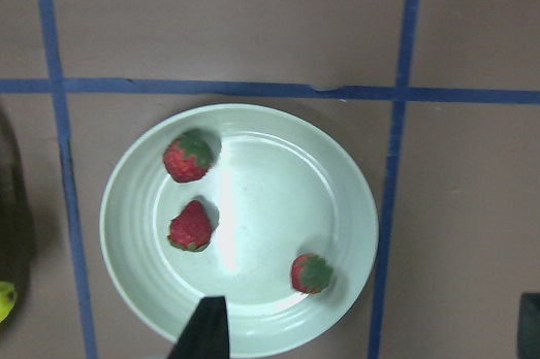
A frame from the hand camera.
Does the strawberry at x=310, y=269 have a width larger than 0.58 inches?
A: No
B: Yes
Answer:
B: Yes
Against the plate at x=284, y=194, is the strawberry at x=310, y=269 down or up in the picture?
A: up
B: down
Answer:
B: down
